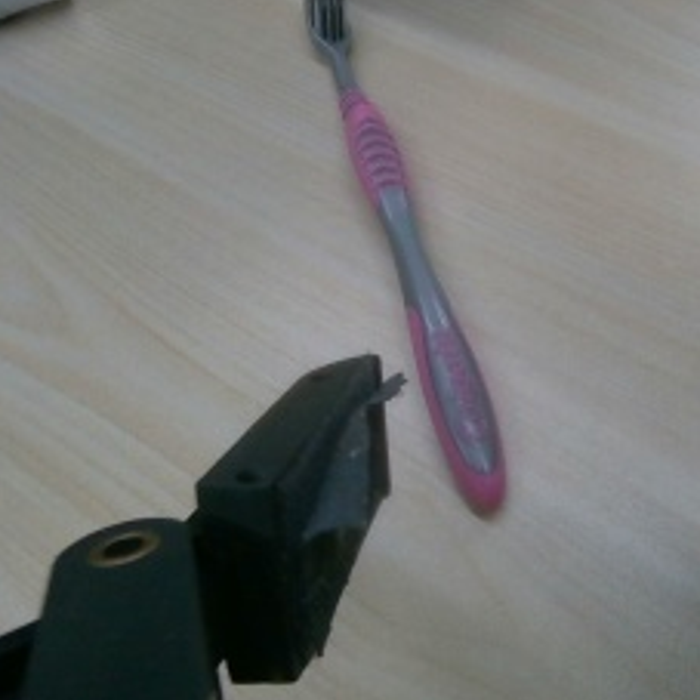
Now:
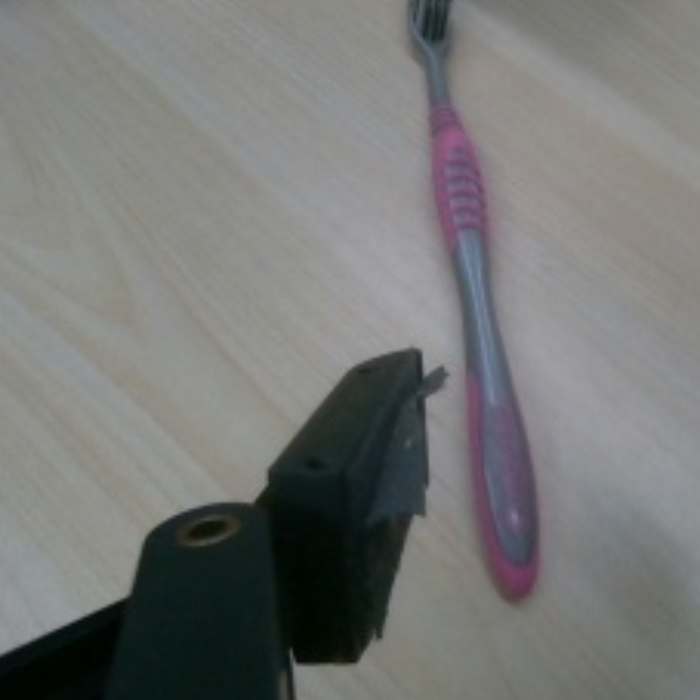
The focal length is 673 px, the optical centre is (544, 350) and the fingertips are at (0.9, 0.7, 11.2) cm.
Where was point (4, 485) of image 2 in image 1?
out of view
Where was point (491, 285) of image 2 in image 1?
[420, 235]
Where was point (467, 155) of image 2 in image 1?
[377, 124]
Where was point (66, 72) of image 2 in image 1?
out of view
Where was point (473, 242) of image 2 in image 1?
[395, 196]
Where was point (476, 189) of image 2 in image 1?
[391, 151]
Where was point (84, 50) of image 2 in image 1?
out of view
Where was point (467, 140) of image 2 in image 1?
[376, 113]
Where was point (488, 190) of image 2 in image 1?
[404, 155]
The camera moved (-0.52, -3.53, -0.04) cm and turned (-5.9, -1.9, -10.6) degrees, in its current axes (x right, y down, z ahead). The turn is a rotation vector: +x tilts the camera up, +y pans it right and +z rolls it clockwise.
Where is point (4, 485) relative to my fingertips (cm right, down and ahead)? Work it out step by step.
Same point in image 1: out of view, so can't triangulate
Depth ≈ 14.5 cm
Right of the camera ≈ -11.8 cm
Down from the camera ≈ 2.9 cm
Offset = (right, down, depth) − fingertips = (-11.8, 2.9, 14.5) − (0.9, 0.7, 11.2) = (-12.7, 2.2, 3.3) cm
Would closing now pinch that exact spot? no
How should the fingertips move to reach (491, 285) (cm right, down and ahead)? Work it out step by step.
Same point in image 1: (420, 235)
Lens distortion: small
Without the rotation = (420, 235) rotated by (5.9, 1.9, 10.6) degrees = (470, 144)
Parallax in y = 144 − 285 = -141 px
Pixels from centre = 144 − 350 = -206 px
Depth = (focal length × move down − pixels from centre × move ahead) / parallax = (673 × (-3.53) − (-206) × (-0.04)) / (-141) = (-2375.69 − 8.24) / (-141) = -2383.93 / (-141) = 16.9 cm
Right of the camera = (x − centre x) × depth / focal length = (491 − 544) × 16.9 / 673 = -1.3 cm
Down from the camera = (y − centre y) × depth / focal length = (285 − 350) × 16.9 / 673 = -1.6 cm
Offset = (right, down, depth) − fingertips = (-1.3, -1.6, 16.9) − (0.9, 0.7, 11.2) = (-2.2, -2.3, 5.7) cm
Would closing now pinch that exact spot? no
